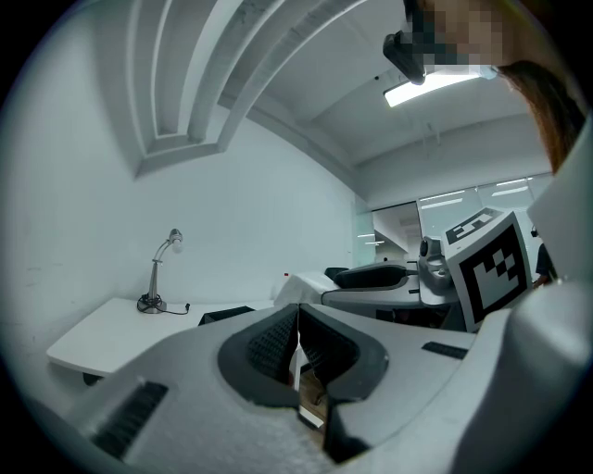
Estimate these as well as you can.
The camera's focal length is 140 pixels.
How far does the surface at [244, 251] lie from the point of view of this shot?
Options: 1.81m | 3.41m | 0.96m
0.96m
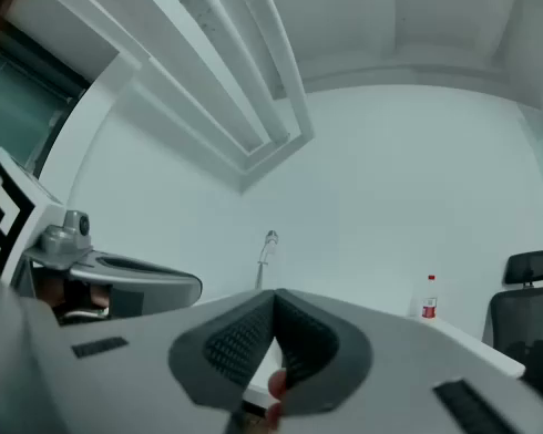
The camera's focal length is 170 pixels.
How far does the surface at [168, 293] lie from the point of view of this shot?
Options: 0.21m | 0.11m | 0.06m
0.11m
